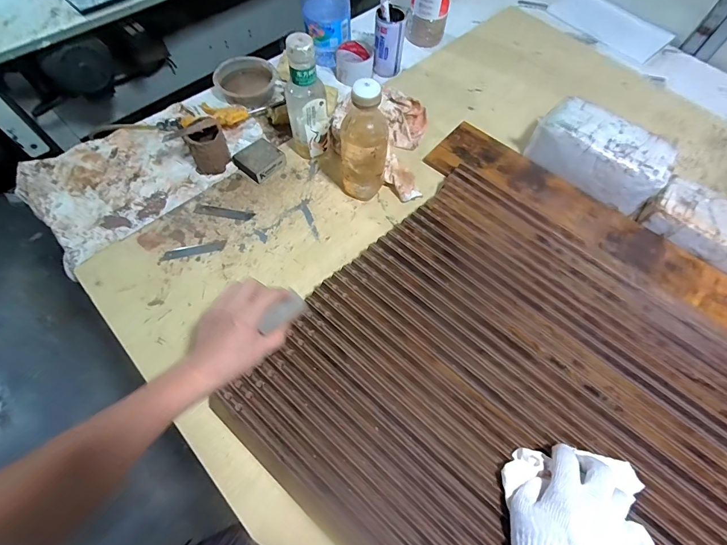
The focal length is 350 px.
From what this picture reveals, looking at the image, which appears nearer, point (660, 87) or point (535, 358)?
point (535, 358)

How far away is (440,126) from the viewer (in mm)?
729

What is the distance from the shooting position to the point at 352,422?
0.44 meters

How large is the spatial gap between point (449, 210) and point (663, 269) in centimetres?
37.4

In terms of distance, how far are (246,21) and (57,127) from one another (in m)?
0.84

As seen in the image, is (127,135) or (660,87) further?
(660,87)

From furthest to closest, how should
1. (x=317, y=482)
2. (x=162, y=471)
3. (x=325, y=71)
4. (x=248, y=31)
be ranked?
(x=248, y=31) → (x=162, y=471) → (x=325, y=71) → (x=317, y=482)

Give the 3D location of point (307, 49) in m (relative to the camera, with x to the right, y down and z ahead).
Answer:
(-0.080, -0.320, 0.510)

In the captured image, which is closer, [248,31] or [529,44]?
[529,44]

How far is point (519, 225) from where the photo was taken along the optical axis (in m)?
0.58

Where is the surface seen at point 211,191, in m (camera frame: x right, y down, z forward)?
(-0.269, -0.143, 0.631)

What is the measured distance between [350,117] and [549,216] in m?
0.38

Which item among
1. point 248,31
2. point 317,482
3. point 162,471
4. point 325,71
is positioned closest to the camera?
point 317,482

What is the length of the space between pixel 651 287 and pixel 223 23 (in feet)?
5.53

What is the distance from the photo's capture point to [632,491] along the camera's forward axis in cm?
39.6

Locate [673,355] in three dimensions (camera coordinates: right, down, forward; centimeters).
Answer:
(43.0, 11.5, 48.9)

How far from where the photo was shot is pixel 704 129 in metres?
0.75

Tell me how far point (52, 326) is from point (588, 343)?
1.79 m

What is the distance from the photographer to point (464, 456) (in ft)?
1.39

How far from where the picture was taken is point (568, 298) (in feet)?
1.72

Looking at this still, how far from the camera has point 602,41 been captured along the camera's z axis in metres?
0.89

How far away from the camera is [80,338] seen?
1397 millimetres

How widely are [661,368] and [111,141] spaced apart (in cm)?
98.0
